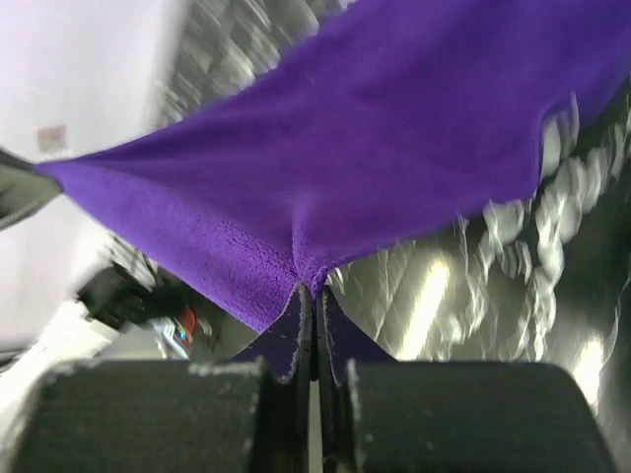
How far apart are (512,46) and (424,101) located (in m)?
0.082

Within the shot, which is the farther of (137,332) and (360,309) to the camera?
(137,332)

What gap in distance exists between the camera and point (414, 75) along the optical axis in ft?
1.058

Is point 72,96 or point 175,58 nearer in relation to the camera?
point 72,96

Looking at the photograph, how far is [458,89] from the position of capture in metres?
0.319

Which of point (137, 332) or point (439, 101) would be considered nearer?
point (439, 101)

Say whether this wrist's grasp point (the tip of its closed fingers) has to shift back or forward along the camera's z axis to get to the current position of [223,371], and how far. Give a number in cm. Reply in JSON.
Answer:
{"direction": "back", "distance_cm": 11.6}

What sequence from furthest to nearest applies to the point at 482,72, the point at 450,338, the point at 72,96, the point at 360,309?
1. the point at 72,96
2. the point at 360,309
3. the point at 450,338
4. the point at 482,72

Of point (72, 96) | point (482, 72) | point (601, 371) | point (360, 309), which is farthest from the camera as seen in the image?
point (72, 96)

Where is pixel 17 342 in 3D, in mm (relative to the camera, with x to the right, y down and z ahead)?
(-601, 202, 759)

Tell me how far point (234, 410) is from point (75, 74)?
2.679 ft

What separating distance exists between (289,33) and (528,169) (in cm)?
38.2

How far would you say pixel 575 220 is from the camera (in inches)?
11.97

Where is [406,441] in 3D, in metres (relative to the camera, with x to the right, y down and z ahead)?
(0.007, 0.016, 0.030)

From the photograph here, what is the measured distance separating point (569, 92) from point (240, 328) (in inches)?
18.08

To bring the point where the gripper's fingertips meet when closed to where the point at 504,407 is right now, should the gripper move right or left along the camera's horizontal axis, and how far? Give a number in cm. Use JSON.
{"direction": "right", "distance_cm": 1.7}

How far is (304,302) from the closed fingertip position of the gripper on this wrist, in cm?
3.1

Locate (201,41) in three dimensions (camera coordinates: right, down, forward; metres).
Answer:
(-0.205, -0.347, 0.668)

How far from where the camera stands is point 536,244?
320 mm

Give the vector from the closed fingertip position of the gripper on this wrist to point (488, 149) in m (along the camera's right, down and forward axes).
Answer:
(0.139, -0.094, 0.163)

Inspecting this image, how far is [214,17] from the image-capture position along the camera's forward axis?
2.121 feet

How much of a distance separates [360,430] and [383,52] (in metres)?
0.347

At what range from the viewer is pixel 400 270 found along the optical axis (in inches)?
15.63

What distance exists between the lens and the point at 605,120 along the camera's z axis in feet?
0.972

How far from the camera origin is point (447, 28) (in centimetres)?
32.0

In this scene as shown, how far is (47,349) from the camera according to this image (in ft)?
1.605

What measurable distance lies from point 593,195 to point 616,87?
84 millimetres
